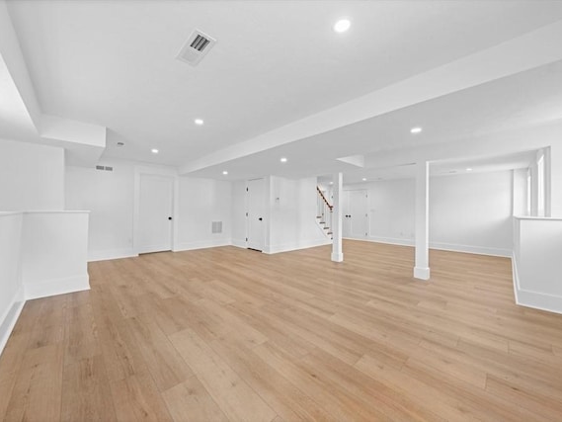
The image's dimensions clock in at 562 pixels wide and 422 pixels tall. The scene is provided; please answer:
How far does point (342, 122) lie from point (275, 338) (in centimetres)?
248

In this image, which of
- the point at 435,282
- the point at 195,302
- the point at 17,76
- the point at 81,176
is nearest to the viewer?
the point at 17,76

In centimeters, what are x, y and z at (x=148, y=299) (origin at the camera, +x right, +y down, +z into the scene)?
(-182, 121, 287)

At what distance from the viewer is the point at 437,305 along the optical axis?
3039 millimetres

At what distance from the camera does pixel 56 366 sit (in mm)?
1587

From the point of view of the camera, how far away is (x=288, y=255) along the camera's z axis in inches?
244

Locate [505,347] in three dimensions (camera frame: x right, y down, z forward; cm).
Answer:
(204, 125, 215)

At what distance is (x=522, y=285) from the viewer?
127 inches

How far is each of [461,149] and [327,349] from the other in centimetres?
413

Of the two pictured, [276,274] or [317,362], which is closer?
[317,362]

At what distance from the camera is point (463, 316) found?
108 inches

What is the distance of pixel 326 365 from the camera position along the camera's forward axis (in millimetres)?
1762

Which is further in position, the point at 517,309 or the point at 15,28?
the point at 517,309

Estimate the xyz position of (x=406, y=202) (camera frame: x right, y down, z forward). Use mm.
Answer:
(4471, -322, 8213)

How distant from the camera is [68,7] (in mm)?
1334

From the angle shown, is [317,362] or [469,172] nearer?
[317,362]

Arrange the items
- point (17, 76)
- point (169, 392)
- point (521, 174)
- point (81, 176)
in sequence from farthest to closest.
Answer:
1. point (521, 174)
2. point (81, 176)
3. point (17, 76)
4. point (169, 392)

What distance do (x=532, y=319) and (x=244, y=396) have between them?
3428mm

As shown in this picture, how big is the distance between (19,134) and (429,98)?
499 centimetres

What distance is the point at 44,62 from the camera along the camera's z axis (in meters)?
1.82

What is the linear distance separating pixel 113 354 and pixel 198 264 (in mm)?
3171

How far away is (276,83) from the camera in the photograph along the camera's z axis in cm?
224

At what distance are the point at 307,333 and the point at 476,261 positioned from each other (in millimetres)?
5837
